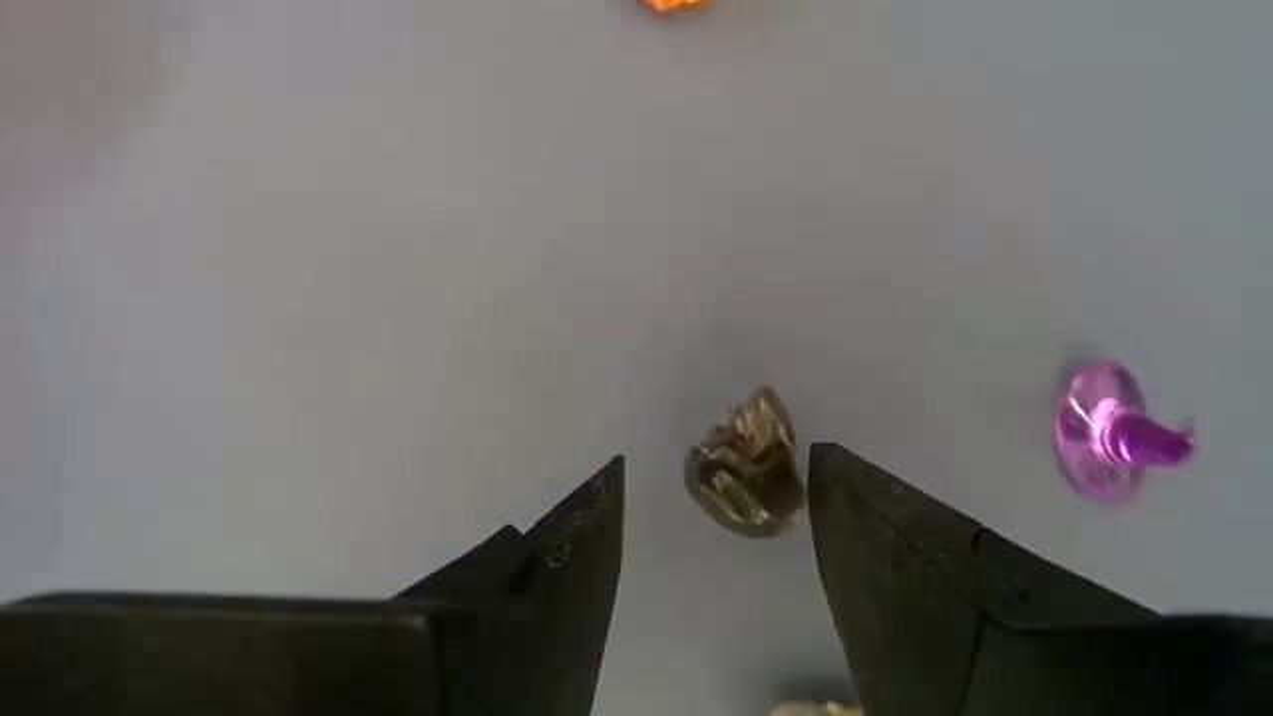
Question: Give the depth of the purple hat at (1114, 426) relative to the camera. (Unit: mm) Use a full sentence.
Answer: The camera sees the purple hat at (1114, 426) at a depth of 108 mm.

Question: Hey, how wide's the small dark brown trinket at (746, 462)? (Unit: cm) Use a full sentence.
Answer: From the image, the width of the small dark brown trinket at (746, 462) is estimated at 2.1 cm.

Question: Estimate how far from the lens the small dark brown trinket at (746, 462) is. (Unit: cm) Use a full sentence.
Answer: The distance between the lens and the small dark brown trinket at (746, 462) is 11.2 cm.

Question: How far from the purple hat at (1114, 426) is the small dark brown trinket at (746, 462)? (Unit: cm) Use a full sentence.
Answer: Going straight from the small dark brown trinket at (746, 462) to the purple hat at (1114, 426) covers 6.3 cm.

